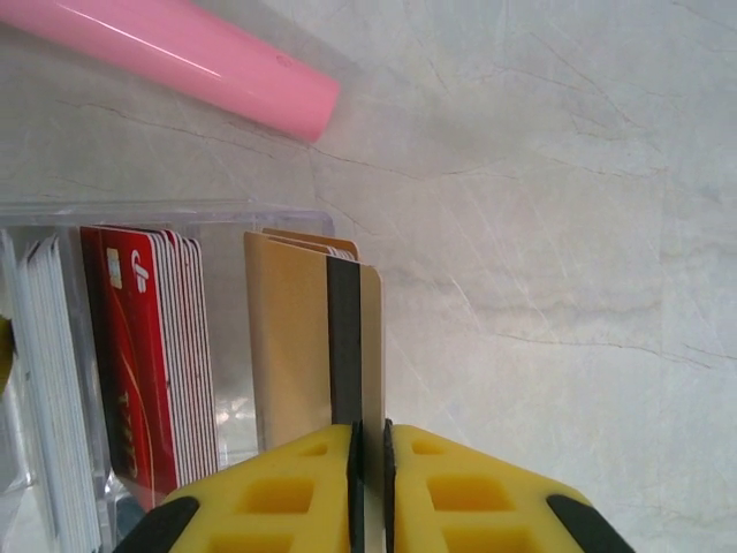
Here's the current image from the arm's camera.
### Is the gold credit card at pixel [302, 346] less than 30 centimeters from the camera? Reply YES or NO.
YES

### Which one is more distant from the lens: the point at [408, 294] or the point at [613, 455]?
point at [613, 455]

### The point at [644, 364]: less than 30 centimeters from camera? Reply YES or NO.
YES

### Which is closer: the point at [644, 525], the point at [192, 322]?
point at [192, 322]

### Which is nearer to us in this shot, the point at [244, 354] or the point at [66, 396]?
point at [66, 396]

### In the actual world, the point at [644, 525] is how far from the gold credit card at pixel [302, 346]? (in cm)
22

